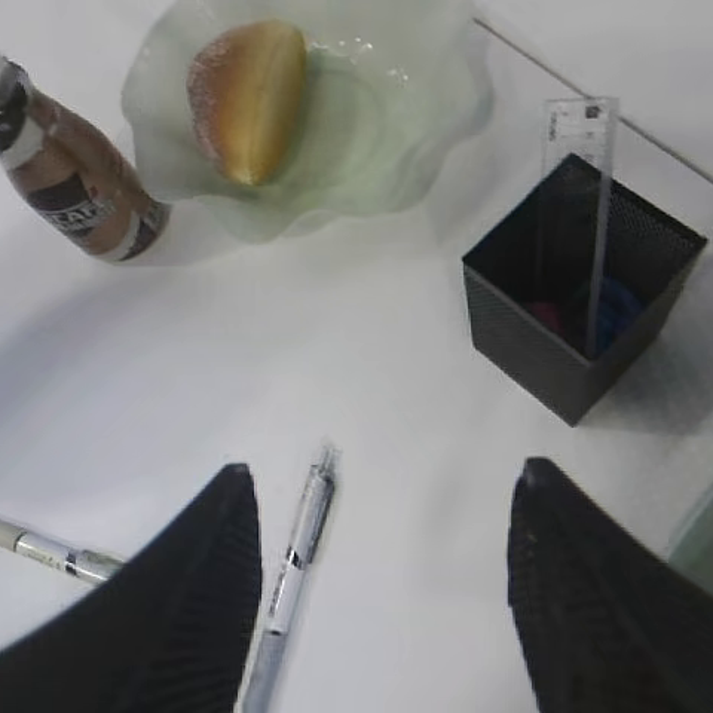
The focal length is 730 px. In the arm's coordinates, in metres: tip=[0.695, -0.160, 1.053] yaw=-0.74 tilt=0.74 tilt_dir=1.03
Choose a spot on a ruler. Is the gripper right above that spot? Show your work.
Ruler: pixel (594, 208)
Where the gripper would land: (461, 529)
Gap right in the image ~ 0.071 m
Gap up in the image ~ 0.139 m
Image right, in the arm's axes = (cos(yaw), sin(yaw)) = (cos(-0.74), sin(-0.74)) = (0.738, -0.674)
Image up, in the arm's axes = (-sin(yaw), cos(yaw)) = (0.674, 0.738)
Move = gap right * image right + gap up * image up = 0.071 * (0.738, -0.674) + 0.139 * (0.674, 0.738) = (0.146, 0.055) m
New position = tip + move = (0.695, -0.160) + (0.146, 0.055) = (0.841, -0.105) m
Length of the move = sqrt(0.146**2 + 0.055**2) = 0.156 m
Lined up (within 0.02 m)? 0.156 >= 0.02, so no
